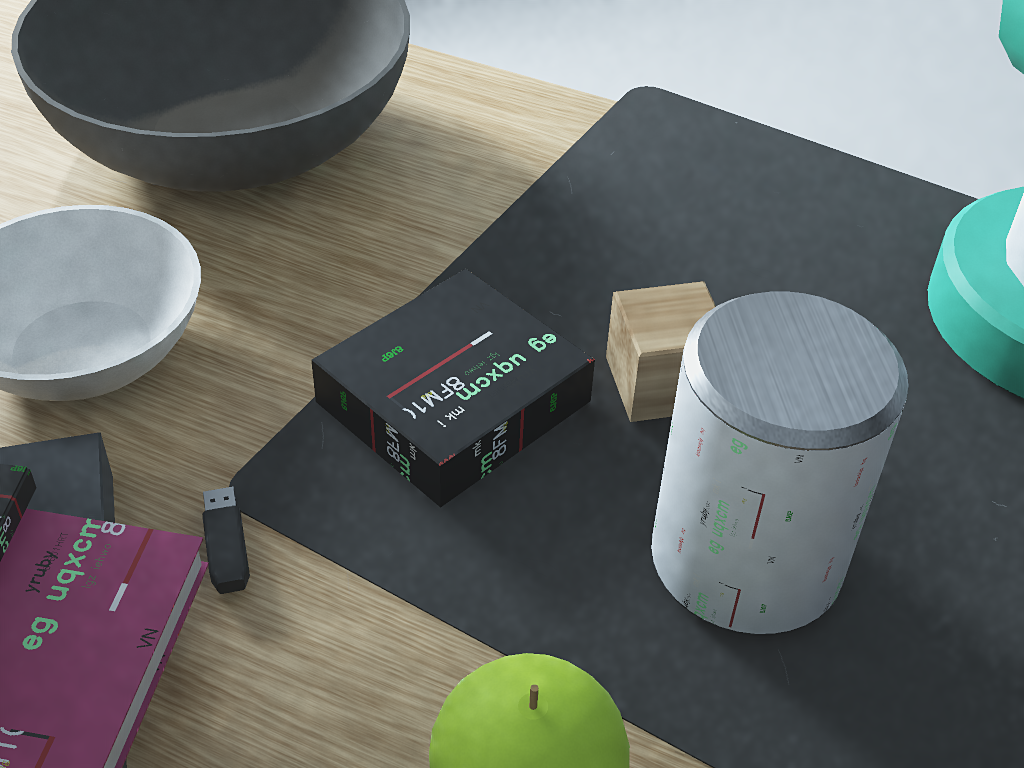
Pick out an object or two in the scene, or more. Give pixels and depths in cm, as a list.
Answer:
- can (773, 458): 41.8 cm
- block (652, 344): 54.0 cm

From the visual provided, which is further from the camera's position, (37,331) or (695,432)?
(37,331)

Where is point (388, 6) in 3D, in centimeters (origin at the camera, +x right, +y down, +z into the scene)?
(-6.5, -19.9, 69.7)

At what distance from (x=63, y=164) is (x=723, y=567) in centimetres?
41.6

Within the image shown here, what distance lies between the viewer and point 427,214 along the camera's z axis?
66.3cm

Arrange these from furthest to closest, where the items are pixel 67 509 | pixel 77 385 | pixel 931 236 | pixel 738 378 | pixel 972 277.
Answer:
1. pixel 931 236
2. pixel 972 277
3. pixel 77 385
4. pixel 67 509
5. pixel 738 378

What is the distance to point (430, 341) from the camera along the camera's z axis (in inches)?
21.93

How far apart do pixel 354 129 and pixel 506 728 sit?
33.8cm

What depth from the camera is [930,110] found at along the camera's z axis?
214.5cm

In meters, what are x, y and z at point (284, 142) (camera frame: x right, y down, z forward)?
(-0.104, -0.111, 0.607)

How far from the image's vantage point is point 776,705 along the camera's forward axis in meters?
0.469

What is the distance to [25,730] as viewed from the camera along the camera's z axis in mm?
407

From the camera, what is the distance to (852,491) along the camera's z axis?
0.435 metres

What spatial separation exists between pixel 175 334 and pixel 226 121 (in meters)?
0.202

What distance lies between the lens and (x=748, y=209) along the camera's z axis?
2.204ft

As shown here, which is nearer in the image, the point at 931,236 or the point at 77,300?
the point at 77,300

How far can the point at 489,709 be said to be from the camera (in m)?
0.401

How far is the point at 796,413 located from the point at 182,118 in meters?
0.422
